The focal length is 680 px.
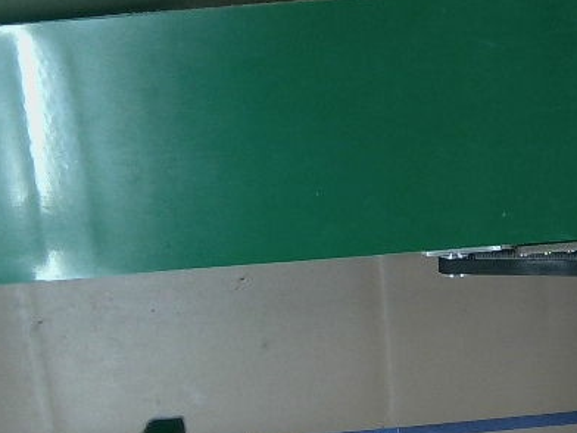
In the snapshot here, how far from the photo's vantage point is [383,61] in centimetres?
37.2

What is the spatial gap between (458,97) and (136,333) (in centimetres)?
28.1

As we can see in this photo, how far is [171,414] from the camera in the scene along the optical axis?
20.19 inches

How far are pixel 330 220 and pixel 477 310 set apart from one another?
0.152 meters

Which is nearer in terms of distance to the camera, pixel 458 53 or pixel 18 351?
pixel 458 53

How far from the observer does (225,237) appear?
40.2cm

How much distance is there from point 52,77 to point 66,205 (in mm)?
73

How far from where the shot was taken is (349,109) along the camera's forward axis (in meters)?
0.380

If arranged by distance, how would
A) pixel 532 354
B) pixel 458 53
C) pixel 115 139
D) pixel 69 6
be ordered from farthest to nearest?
pixel 532 354 > pixel 69 6 > pixel 115 139 > pixel 458 53

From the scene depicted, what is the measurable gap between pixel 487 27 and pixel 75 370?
367 mm

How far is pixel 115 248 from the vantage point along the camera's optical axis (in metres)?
0.408

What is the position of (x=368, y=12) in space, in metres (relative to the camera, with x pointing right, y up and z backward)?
(0.044, 0.112, -0.366)

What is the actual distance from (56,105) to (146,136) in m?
0.052

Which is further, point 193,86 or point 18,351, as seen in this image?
point 18,351

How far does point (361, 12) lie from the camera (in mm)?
366

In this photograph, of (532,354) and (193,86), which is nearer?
(193,86)

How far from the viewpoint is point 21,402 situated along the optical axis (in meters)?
0.517

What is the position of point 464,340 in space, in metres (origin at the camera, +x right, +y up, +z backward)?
(0.126, -0.089, -0.486)

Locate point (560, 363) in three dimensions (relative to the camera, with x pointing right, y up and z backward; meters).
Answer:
(0.197, -0.107, -0.486)

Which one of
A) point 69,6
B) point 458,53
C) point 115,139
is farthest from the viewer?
point 69,6

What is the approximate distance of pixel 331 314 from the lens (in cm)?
48.6

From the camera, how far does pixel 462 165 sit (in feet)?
1.259

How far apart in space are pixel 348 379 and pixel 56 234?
226 mm
